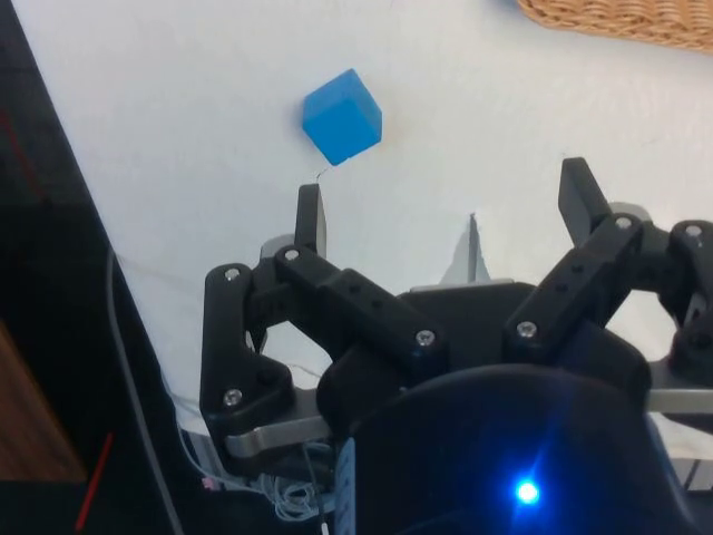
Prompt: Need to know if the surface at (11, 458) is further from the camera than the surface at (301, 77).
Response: yep

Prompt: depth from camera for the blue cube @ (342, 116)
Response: about 550 millimeters

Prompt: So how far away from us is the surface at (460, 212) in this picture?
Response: about 671 millimeters

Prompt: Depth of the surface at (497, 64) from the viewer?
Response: about 569 millimeters

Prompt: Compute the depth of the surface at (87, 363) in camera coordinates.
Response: about 1280 millimeters

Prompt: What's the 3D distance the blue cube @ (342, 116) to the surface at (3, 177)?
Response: about 1369 millimeters

